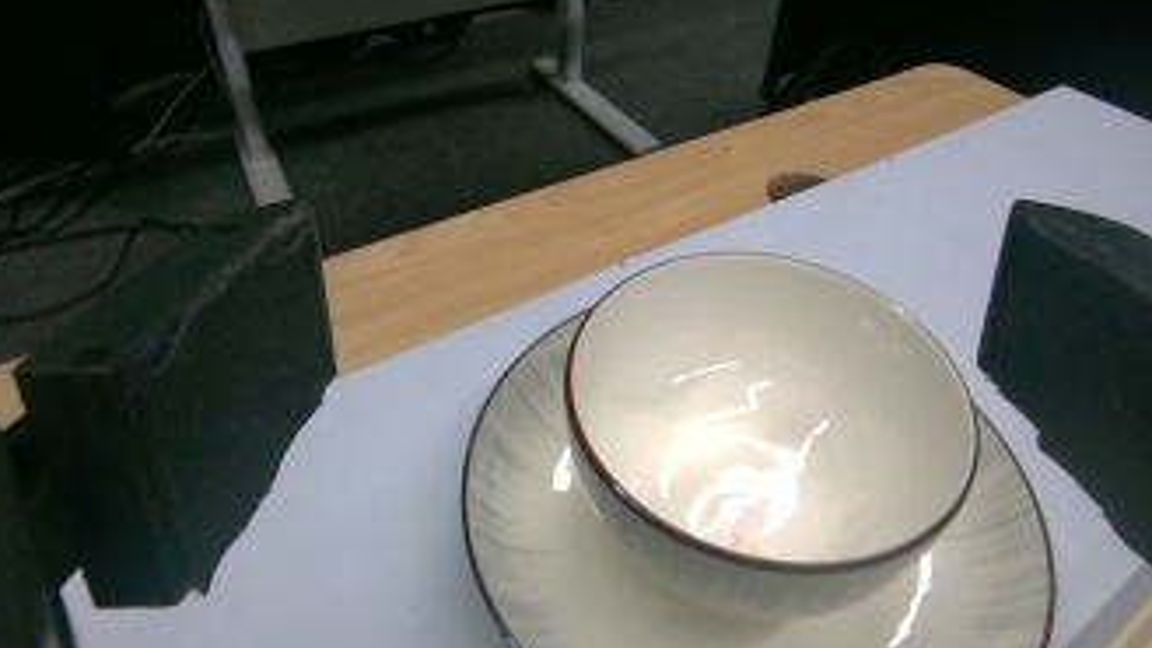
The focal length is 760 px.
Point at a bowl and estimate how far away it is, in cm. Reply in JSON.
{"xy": [835, 383], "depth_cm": 25.2}
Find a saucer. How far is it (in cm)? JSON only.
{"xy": [950, 628], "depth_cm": 22.5}
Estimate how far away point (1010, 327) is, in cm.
9.2
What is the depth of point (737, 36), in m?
2.215
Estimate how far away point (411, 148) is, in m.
1.725
